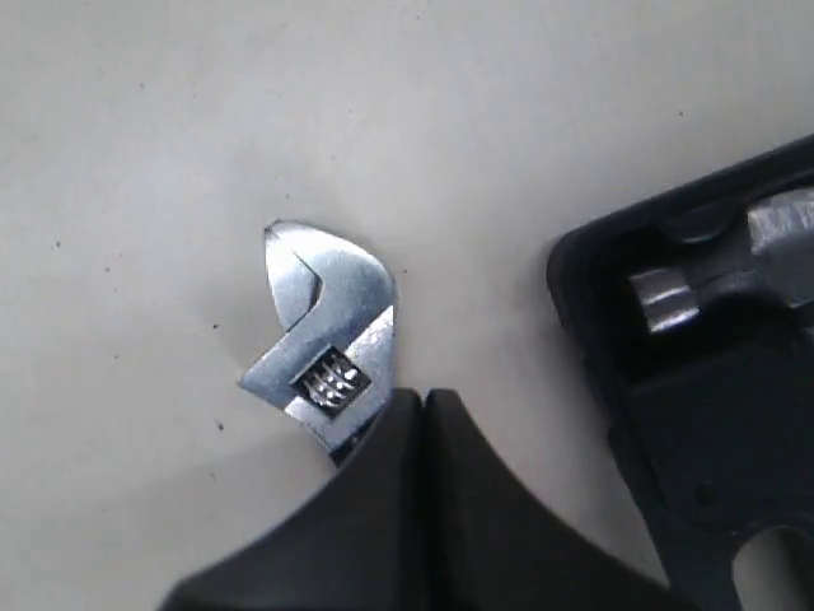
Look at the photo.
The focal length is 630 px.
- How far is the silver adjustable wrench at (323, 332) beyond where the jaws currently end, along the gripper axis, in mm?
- 60 mm
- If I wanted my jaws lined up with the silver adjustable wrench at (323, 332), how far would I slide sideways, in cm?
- Left by 2.4 cm
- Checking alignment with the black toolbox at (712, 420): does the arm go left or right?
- Right
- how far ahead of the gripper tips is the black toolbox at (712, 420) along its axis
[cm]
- 3.3 cm
